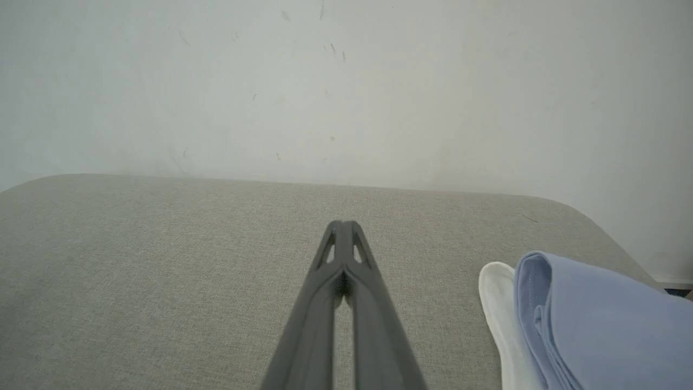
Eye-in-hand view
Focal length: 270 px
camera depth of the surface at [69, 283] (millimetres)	265
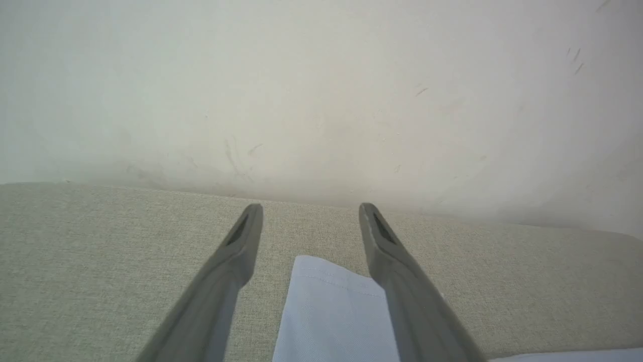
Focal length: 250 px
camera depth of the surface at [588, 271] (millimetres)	316
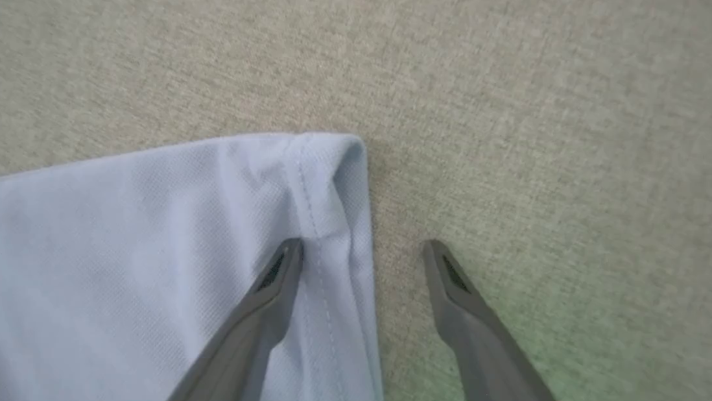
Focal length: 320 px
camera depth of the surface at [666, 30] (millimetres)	97
